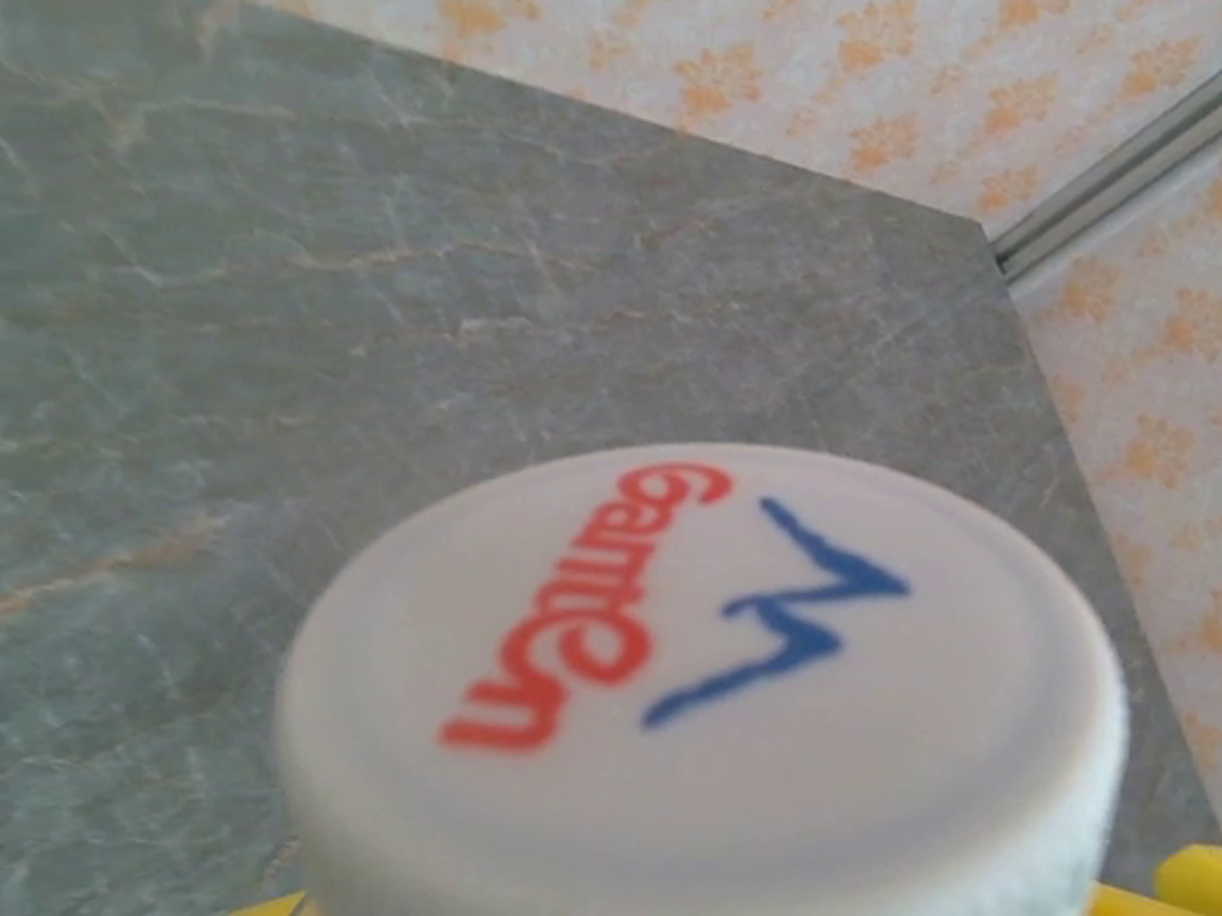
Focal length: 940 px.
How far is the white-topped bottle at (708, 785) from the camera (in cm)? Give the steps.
True size ≈ 4.9 cm
Opposite edges: (283, 785), (1116, 785)
Apparent size = 1116 - 283 = 833 px
Distance from the camera = focal length · true size / apparent size = 940 · 4.9 / 833 = 5.5 cm
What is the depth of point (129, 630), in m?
0.28
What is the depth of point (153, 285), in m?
0.33
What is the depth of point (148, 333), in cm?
31.9
